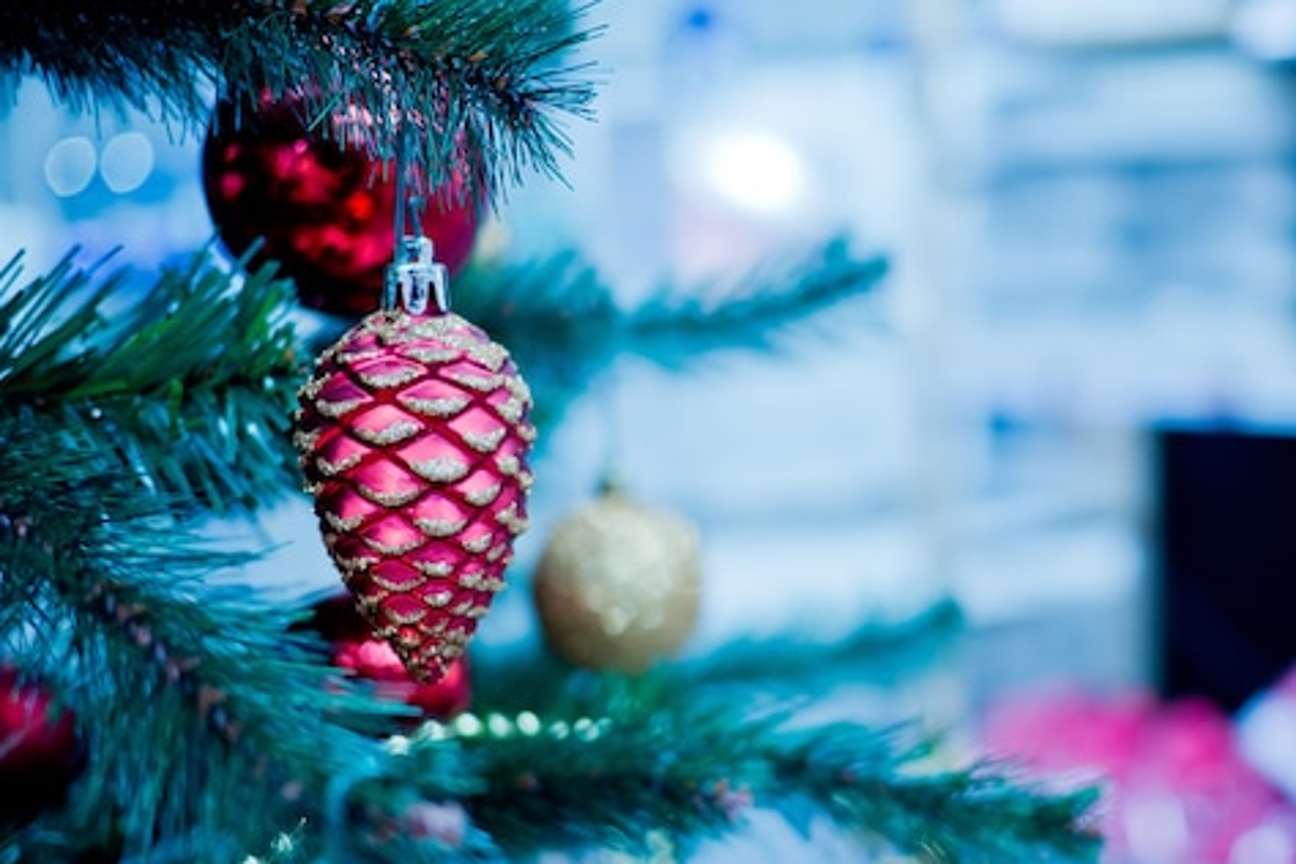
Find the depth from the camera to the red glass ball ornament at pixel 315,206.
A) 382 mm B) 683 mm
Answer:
B
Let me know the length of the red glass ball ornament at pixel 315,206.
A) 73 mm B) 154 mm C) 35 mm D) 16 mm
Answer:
A
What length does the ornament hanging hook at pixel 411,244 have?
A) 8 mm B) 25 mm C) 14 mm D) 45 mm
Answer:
D
